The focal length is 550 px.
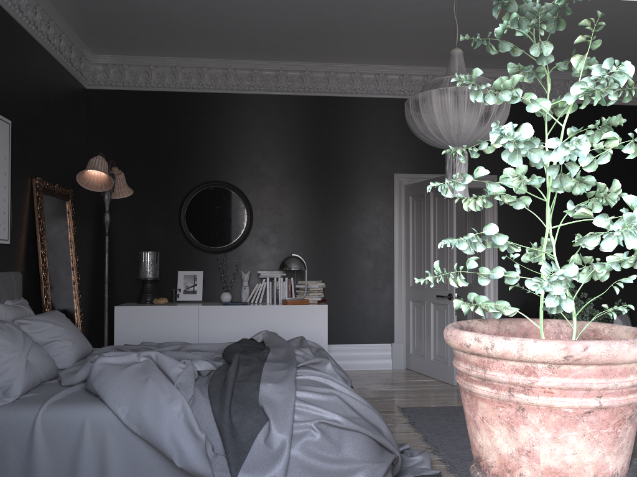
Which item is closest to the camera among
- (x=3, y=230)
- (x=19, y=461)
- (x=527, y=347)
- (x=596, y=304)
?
(x=527, y=347)

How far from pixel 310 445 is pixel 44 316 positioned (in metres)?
2.35

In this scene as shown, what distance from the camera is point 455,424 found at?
15.3ft

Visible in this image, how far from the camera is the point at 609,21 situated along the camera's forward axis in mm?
5782

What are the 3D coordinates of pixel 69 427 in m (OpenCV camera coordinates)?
(-1.37, 0.97, 3.02)

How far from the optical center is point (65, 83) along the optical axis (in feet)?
20.1

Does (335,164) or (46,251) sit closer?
(46,251)

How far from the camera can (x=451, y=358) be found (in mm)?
6184

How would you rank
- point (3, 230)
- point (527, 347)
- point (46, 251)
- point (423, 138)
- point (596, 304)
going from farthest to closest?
point (596, 304)
point (46, 251)
point (3, 230)
point (423, 138)
point (527, 347)

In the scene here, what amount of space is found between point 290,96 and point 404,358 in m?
3.68

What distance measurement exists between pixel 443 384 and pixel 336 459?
3.57 meters

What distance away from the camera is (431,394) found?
5732 mm

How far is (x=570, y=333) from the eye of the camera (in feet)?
3.82

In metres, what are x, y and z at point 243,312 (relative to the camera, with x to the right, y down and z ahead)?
(-0.86, 0.72, 6.30)

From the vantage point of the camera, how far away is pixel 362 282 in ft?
23.3

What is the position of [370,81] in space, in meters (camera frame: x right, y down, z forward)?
(0.67, -2.18, 7.12)

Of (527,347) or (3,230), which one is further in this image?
(3,230)

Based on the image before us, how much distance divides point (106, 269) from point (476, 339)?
501cm

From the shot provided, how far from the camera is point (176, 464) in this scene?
9.49 feet

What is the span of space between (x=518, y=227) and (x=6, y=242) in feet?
19.4

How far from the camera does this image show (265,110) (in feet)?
23.1

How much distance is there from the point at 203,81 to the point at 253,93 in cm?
64

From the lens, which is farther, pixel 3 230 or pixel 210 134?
pixel 210 134
